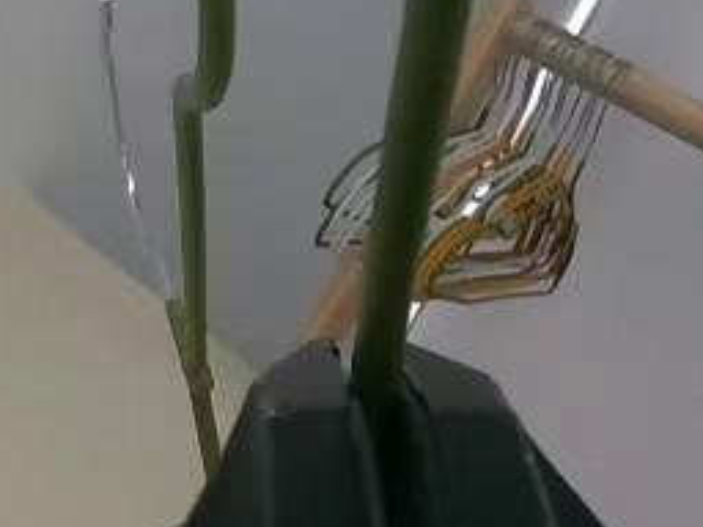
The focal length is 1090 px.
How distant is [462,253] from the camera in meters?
0.716

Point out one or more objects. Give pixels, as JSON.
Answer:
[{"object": "wire hanger", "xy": [443, 20]}]

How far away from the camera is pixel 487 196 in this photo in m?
0.721

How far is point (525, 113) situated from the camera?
0.787 metres

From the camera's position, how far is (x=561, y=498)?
0.071 meters

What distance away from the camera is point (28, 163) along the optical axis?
86.7 centimetres
